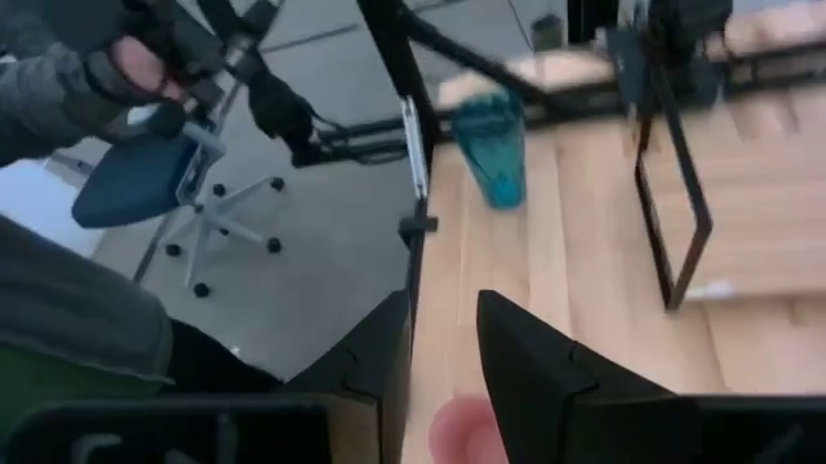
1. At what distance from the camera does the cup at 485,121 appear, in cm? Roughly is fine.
50 cm
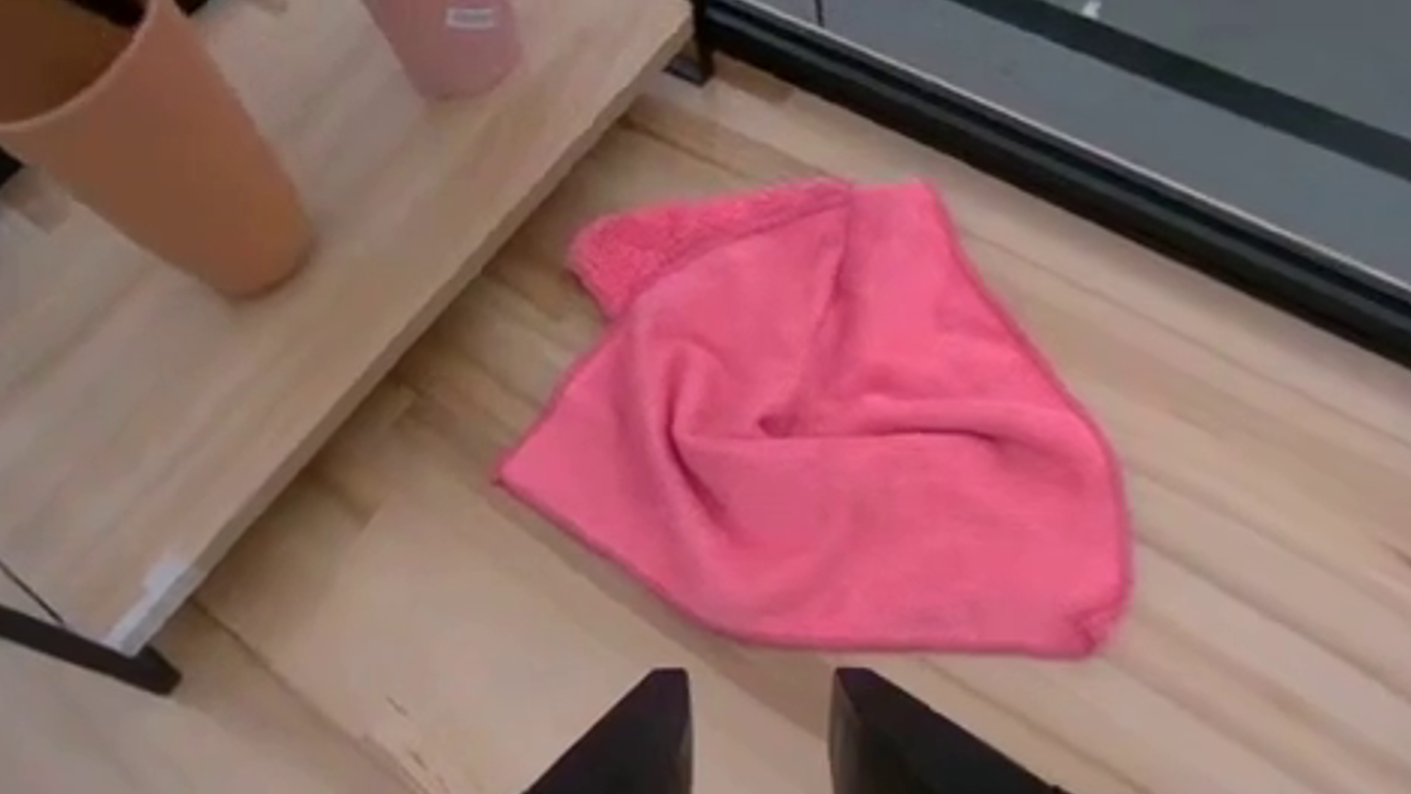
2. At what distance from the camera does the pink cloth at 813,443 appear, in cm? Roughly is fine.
40 cm
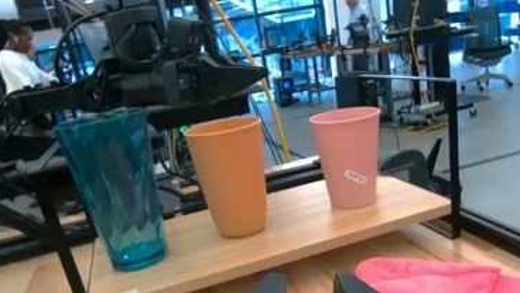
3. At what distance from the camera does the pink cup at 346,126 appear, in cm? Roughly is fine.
51 cm
